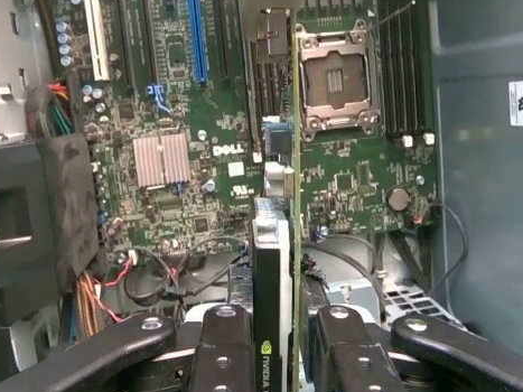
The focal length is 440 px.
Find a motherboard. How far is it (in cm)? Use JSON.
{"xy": [185, 122], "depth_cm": 38.1}
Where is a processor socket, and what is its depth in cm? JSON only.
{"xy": [339, 99], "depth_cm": 39.1}
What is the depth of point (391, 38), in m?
0.391
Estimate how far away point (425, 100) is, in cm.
39.8
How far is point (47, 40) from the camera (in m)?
0.357
